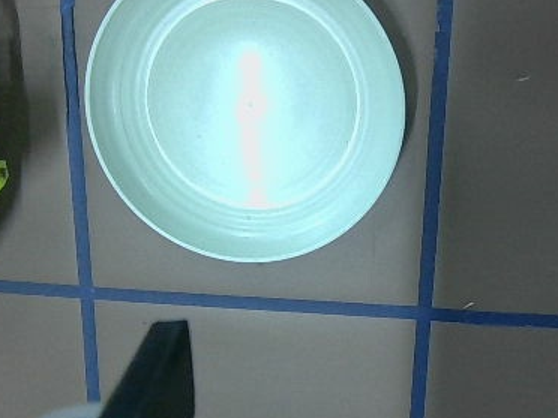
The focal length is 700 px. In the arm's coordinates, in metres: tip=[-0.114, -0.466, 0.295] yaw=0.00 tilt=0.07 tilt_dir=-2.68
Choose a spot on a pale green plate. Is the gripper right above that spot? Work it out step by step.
Pale green plate: at (246, 104)
Spot straight below the gripper: (408, 114)
Offset right in the picture ≈ -0.101 m
Offset up in the picture ≈ 0.008 m
Picture right, in the arm's axes = (cos(yaw), sin(yaw)) = (cos(0.00), sin(0.00)) = (1.000, 0.000)
Picture up, in the arm's axes = (-sin(yaw), cos(yaw)) = (0.000, 1.000)
Move = offset right · picture right + offset up · picture up = -0.101 · (1.000, 0.000) + 0.008 · (0.000, 1.000) = (-0.101, 0.008) m
New position = tip + move = (-0.114, -0.466) + (-0.101, 0.008) = (-0.215, -0.458) m
Length of the move = √((-0.101)² + 0.008²) = 0.101 m
Lined up (within 0.02 m)? 0.101 ≥ 0.02, so no
